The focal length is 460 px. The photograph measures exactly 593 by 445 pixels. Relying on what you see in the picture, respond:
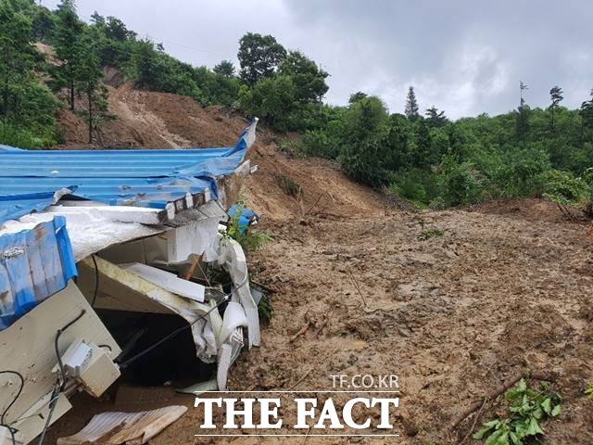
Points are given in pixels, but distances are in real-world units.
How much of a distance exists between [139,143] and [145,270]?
12197mm

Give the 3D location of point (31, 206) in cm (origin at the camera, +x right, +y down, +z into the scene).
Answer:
(-173, -11, 302)

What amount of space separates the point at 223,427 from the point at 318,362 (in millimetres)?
1026

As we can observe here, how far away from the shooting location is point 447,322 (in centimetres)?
441

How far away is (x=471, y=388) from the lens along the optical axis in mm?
3219

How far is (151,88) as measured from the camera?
76.9ft

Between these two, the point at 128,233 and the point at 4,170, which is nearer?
the point at 128,233

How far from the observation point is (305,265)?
21.1 feet

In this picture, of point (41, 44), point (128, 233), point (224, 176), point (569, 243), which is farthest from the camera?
point (41, 44)

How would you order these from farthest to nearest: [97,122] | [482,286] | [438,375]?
[97,122] > [482,286] > [438,375]

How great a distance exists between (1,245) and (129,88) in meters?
23.2

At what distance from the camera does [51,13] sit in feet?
104

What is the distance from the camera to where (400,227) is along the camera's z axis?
913 cm

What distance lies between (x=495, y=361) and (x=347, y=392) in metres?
1.14

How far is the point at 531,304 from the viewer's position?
452 centimetres

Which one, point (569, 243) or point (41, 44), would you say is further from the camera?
point (41, 44)

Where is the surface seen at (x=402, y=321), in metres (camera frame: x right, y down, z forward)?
(1.04, 0.96, 4.50)

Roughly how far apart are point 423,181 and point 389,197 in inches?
76.3

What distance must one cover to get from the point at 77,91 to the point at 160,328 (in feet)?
36.1

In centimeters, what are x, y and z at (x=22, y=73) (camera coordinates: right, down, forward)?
(-644, -350, 1084)

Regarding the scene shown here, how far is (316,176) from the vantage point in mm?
16859

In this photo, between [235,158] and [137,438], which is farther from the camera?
[235,158]

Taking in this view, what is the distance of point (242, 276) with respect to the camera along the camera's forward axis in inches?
174
